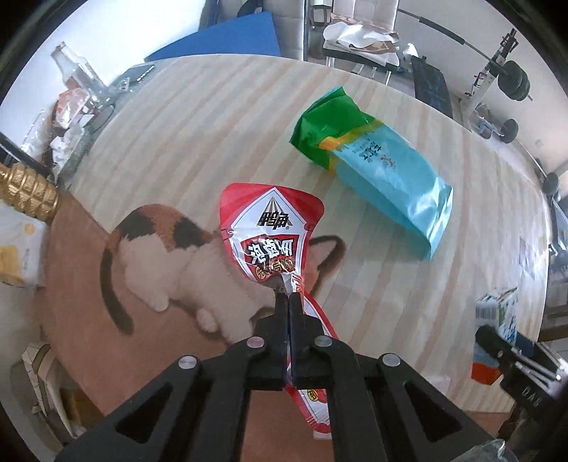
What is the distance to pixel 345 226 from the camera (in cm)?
22.5

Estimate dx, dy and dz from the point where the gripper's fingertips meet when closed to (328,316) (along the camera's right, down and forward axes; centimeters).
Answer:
(4.0, 3.6, 7.2)

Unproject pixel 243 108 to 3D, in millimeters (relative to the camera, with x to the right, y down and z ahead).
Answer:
(-68, -206, 276)

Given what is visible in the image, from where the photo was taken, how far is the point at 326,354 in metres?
0.074

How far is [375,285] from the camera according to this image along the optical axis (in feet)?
0.679

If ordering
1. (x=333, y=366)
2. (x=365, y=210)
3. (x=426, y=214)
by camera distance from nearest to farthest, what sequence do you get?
(x=333, y=366) → (x=426, y=214) → (x=365, y=210)

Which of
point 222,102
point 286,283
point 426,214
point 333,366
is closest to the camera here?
point 333,366

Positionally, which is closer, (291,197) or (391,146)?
(291,197)

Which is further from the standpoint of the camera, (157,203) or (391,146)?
(157,203)

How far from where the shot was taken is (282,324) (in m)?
0.097

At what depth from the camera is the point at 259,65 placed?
0.310 m

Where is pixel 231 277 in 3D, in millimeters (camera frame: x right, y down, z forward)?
(-58, 35, 215)

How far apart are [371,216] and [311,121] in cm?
12.7

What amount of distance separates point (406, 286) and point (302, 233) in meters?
0.145

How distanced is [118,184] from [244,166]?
21.6 cm

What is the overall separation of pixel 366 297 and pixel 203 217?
0.649 feet

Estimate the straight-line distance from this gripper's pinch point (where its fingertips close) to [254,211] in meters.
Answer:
0.060

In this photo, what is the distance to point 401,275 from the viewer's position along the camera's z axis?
0.681 ft

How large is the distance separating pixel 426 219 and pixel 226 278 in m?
0.216

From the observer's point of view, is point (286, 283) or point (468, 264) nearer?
point (286, 283)

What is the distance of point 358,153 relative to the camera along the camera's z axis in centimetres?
20.2

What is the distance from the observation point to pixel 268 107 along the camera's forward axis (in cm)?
27.4

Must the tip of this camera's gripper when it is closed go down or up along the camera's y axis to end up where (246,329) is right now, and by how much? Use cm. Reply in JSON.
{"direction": "down", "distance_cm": 5.1}

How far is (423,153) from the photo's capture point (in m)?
0.247

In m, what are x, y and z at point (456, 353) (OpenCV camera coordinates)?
(0.206, 0.133, 0.178)

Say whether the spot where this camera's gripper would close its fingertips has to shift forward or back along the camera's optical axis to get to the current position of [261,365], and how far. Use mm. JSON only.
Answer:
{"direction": "back", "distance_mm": 59}

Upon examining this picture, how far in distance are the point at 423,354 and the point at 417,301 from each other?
2.49 inches
